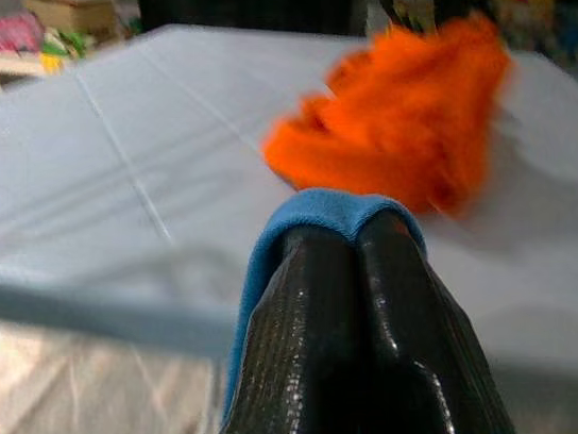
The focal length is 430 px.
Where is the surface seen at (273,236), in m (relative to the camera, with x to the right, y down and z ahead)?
(-0.003, 0.004, 0.092)

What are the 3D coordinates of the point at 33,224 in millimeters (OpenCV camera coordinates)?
(-166, 5, 289)

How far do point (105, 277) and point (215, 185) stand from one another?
0.381ft

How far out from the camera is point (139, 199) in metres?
0.318

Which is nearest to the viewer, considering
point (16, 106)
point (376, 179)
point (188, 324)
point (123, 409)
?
point (188, 324)

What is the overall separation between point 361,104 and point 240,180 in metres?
0.111

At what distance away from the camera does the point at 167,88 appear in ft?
1.752

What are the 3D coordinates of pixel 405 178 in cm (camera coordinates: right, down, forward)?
(7.5, -2.5, 27.9)

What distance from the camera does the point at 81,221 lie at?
29.3cm

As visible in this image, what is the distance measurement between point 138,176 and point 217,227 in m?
0.096

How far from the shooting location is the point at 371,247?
0.247 feet

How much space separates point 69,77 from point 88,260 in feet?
1.282

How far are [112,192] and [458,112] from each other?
25.1 cm

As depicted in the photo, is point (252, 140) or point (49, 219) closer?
point (49, 219)

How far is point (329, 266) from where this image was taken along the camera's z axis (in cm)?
6.9

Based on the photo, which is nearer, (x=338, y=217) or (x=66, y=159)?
(x=338, y=217)

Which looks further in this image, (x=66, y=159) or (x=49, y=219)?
(x=66, y=159)

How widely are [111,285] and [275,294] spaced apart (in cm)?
20.3

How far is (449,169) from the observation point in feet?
0.904

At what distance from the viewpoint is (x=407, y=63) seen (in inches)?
12.06

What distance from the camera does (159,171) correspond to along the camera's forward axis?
1.163 ft

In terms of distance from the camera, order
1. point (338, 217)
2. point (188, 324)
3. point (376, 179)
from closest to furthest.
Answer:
point (338, 217)
point (188, 324)
point (376, 179)

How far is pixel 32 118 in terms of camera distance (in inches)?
17.14
